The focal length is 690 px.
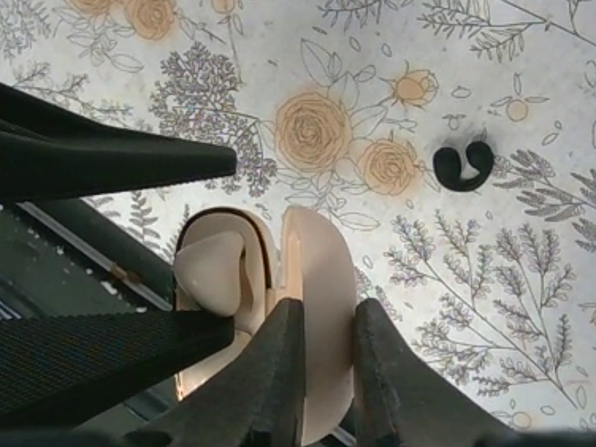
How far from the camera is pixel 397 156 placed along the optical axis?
1.058 feet

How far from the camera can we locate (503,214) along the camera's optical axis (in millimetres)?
309

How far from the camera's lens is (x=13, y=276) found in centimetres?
43.6

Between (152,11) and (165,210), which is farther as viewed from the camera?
(165,210)

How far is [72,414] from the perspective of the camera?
12.4 cm

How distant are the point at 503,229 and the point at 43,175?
0.24m

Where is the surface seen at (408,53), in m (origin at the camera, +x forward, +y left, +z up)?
(0.310, -0.050, 0.078)

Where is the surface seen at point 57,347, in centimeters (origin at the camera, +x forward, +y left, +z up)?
(13.8, 4.8, -2.5)

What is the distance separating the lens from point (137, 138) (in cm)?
13.7

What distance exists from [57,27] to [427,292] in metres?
0.25

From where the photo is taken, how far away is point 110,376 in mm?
129

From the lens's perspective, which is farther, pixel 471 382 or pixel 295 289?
pixel 471 382

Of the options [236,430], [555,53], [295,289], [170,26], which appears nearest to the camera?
[236,430]

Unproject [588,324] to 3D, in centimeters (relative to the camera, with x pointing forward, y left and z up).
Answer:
(30.4, -13.2, -4.6)

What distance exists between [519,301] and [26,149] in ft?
0.84

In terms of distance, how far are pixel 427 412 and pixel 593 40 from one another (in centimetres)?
24.5

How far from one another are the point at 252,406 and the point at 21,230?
1.230 feet

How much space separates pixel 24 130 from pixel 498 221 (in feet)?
0.74

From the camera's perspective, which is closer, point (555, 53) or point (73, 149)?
point (73, 149)

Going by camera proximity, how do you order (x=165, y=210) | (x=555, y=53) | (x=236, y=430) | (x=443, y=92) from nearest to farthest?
(x=236, y=430) < (x=555, y=53) < (x=443, y=92) < (x=165, y=210)

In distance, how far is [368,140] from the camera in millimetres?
326

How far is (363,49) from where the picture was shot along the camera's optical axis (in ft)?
1.04

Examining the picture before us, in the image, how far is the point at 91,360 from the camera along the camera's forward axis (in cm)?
13.3
